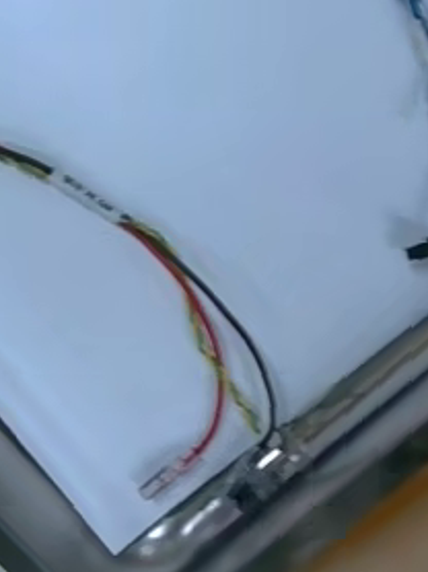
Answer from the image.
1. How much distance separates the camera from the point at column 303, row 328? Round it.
0.23 m
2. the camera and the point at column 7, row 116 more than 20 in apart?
No
